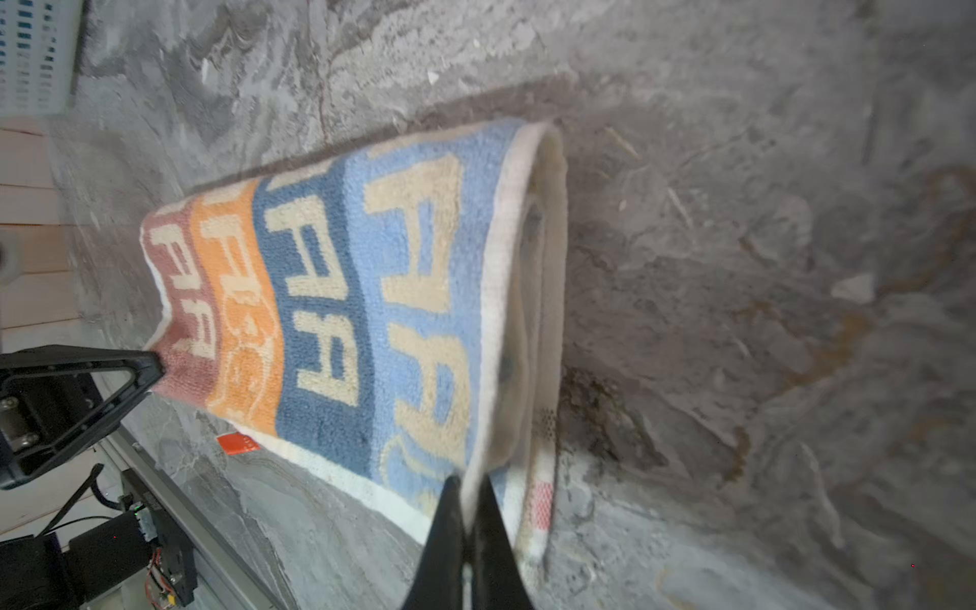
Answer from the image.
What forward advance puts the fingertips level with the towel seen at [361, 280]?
The along-axis distance from the fingertips to the towel seen at [361, 280] works out to 0.051 m.

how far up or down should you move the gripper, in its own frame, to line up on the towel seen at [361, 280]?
In the gripper frame, the vertical correction needed to align with the towel seen at [361, 280] is 0.038 m up.

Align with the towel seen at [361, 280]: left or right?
From the hand's current position, the towel seen at [361, 280] is to the left.

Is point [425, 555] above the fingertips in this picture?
No.

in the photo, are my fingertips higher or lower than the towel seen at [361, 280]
In the photo, the fingertips appear lower than the towel seen at [361, 280].

